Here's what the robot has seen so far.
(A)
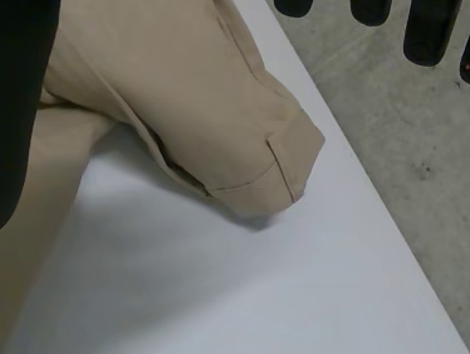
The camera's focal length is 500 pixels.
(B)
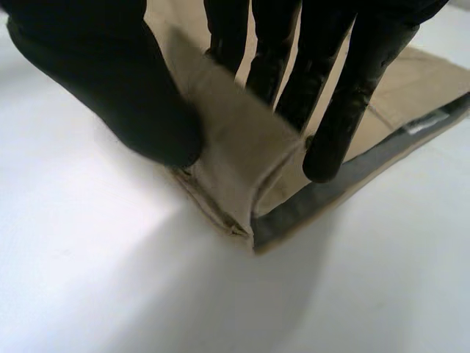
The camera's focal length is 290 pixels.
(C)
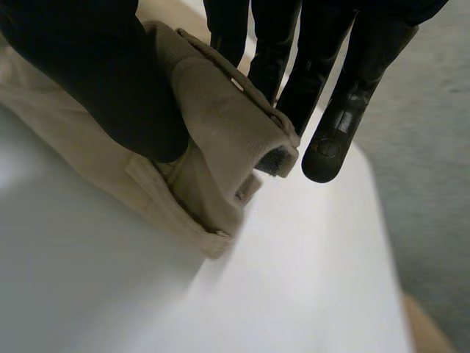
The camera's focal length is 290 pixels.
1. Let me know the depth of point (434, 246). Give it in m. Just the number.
0.724
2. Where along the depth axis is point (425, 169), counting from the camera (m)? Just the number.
0.647
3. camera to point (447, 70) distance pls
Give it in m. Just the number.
0.552
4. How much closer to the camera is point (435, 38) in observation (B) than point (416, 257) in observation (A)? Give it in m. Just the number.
0.197
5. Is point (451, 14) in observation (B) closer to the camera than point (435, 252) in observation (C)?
yes
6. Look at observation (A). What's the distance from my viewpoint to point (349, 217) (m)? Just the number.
0.576
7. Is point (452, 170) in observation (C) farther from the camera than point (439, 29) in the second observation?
yes
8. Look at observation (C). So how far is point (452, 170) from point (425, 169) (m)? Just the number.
0.052
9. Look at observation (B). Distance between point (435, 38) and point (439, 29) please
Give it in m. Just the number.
0.045
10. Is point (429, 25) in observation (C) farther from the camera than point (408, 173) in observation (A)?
no
